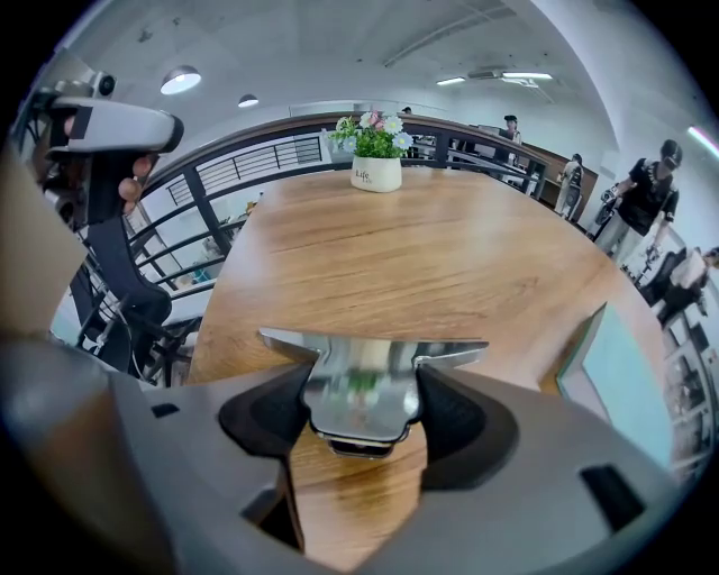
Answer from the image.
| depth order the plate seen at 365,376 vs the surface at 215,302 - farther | the surface at 215,302 |
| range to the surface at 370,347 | 9.9 centimetres |
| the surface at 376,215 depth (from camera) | 29.6 centimetres |
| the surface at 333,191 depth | 39.5 centimetres |
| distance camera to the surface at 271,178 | 65.4 centimetres |
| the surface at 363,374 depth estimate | 8.5 centimetres |
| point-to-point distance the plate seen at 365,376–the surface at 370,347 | 1.9 centimetres |
